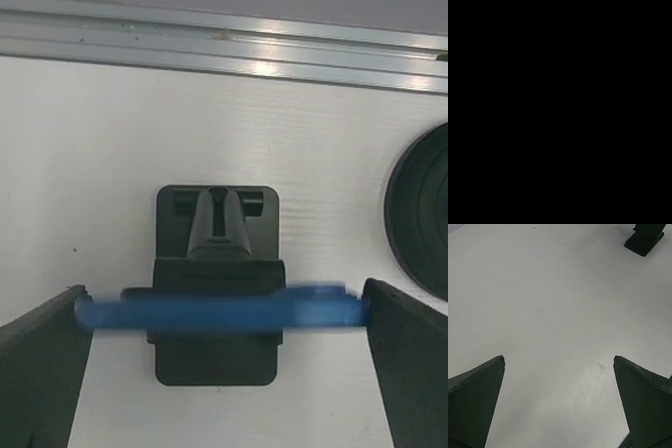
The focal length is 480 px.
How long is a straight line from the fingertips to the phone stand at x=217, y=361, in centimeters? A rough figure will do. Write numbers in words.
Fourteen centimetres.
